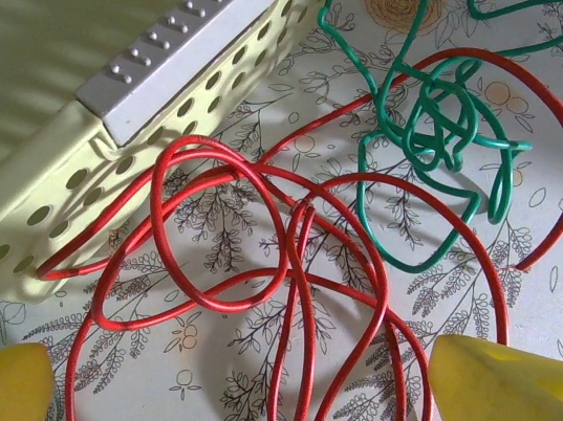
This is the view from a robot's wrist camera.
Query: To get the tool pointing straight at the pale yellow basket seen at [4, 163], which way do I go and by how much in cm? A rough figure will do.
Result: Left: 5 cm, then up: 4 cm
